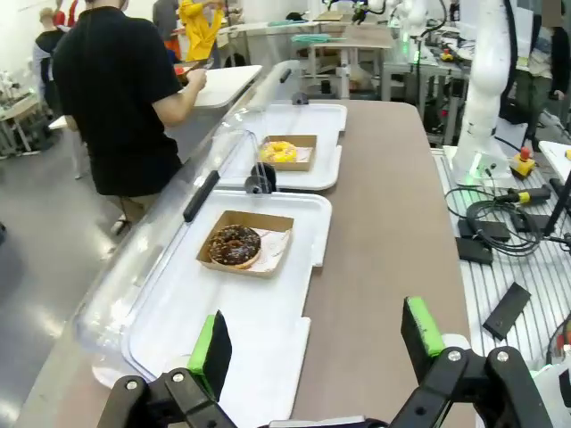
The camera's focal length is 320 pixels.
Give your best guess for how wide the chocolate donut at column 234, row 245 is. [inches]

3.7 inches

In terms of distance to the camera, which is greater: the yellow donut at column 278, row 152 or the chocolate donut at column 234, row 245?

the yellow donut

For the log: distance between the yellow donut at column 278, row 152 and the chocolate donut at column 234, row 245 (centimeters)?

31.3 centimeters

